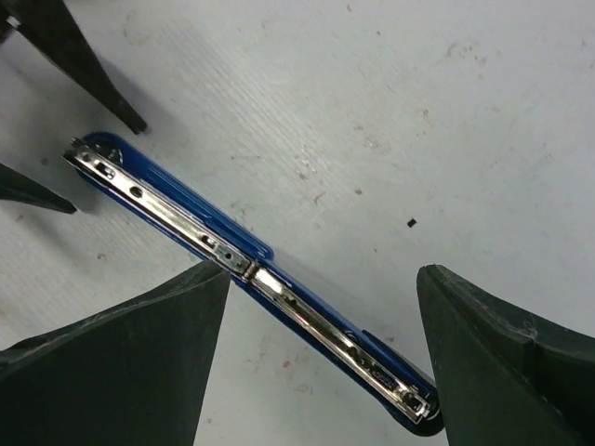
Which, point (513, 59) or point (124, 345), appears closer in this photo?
point (124, 345)

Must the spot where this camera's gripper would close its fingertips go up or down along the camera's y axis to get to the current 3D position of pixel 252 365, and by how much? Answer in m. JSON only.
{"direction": "down", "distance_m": 0.082}

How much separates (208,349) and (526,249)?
24.4 cm

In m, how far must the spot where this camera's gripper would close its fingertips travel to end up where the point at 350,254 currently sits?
0.137

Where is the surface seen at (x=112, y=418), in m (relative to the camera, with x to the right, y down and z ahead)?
(-0.033, 0.035, 0.074)

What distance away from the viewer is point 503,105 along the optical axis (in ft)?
0.917

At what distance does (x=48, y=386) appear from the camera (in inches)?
2.28

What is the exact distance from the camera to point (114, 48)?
0.293 m

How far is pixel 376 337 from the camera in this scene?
0.923 feet

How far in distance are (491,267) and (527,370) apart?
0.233 m

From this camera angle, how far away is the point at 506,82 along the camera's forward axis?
0.917 feet

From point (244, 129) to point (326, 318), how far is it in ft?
0.466

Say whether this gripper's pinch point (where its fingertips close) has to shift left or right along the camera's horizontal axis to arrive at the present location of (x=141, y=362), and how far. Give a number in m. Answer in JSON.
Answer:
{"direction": "left", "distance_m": 0.041}

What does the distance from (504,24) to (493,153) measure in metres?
0.095

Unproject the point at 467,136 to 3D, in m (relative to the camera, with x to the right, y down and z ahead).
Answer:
(0.122, -0.062, 0.280)

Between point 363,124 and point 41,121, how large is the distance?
22.6cm

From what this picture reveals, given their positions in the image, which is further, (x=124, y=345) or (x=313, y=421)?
(x=313, y=421)

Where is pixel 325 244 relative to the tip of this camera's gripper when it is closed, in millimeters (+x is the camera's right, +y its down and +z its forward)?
(12, -3, 135)

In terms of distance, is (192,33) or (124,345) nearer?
(124,345)

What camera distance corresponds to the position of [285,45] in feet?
0.942

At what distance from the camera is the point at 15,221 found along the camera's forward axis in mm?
294

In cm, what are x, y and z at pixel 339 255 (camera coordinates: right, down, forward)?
(3.0, 2.3, 28.4)

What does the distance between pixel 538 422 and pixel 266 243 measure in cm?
23.1

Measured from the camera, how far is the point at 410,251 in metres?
0.281

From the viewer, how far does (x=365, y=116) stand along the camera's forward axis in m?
0.284
